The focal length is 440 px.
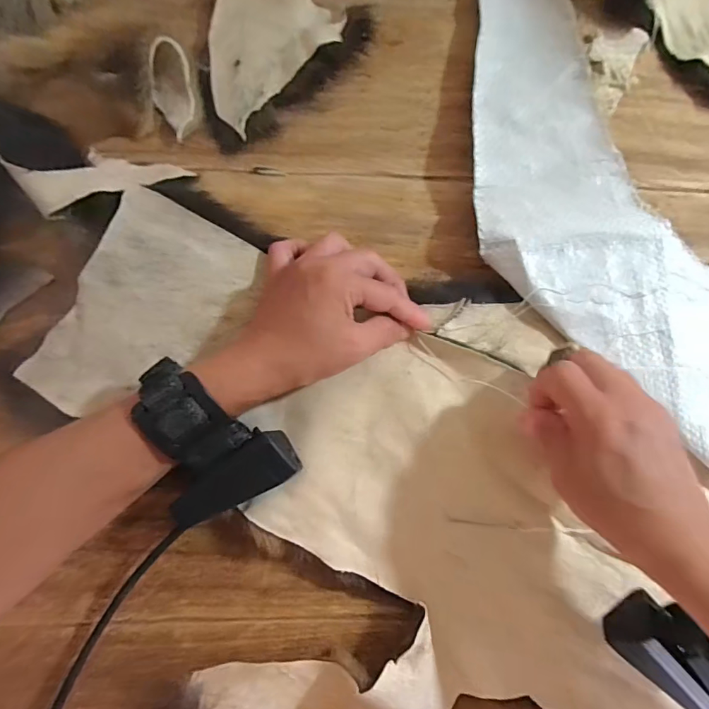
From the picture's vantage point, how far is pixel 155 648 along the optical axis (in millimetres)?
264

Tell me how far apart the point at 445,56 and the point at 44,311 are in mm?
346

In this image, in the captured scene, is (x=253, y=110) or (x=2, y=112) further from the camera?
(x=253, y=110)

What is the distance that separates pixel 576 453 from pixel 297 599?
19.0 cm

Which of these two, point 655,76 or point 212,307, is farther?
point 655,76

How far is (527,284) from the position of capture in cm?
29.0

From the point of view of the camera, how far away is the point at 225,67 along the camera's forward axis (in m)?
0.337

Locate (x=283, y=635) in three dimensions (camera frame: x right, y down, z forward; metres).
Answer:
(-0.043, 0.174, 0.269)

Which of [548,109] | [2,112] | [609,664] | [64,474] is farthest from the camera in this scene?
[548,109]

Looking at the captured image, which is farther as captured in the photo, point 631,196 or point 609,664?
point 631,196

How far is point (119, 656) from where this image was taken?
26.3 cm

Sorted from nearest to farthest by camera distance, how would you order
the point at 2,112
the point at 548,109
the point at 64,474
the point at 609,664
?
the point at 64,474, the point at 609,664, the point at 2,112, the point at 548,109

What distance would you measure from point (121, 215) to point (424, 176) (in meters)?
0.209

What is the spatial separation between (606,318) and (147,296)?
0.977ft

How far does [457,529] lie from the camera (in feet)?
0.866

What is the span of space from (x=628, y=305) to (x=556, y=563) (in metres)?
0.175

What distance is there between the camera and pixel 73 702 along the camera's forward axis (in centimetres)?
25.7

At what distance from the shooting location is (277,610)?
0.272 m

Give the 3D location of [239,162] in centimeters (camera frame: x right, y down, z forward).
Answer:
(-8.2, -13.9, 33.3)

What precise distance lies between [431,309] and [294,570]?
0.191m

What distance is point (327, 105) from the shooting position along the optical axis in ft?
1.125

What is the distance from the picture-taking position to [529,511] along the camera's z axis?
0.887ft

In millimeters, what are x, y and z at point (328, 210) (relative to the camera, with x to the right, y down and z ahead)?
(-18, -104, 328)
